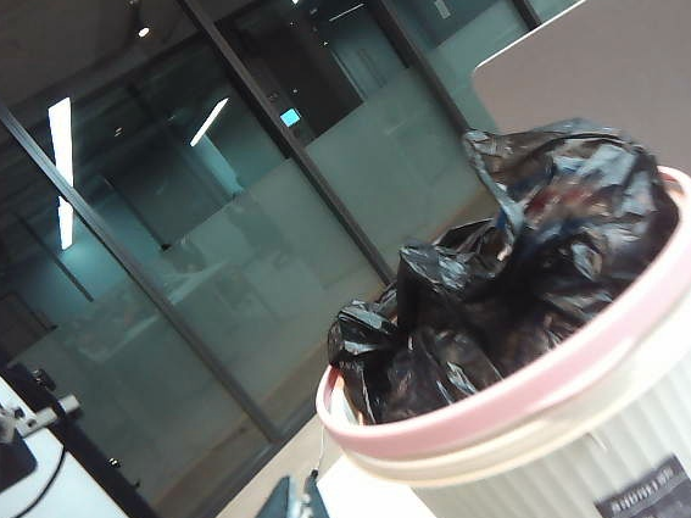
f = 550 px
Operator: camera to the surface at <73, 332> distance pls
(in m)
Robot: 2.692 meters
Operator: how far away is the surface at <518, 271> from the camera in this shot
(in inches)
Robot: 10.5 inches
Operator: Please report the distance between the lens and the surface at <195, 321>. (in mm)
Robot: 2896 millimeters
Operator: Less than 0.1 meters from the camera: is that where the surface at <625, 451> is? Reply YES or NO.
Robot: NO
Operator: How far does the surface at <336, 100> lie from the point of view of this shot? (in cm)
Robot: 336.8 centimeters
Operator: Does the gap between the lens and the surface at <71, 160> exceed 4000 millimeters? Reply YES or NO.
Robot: NO
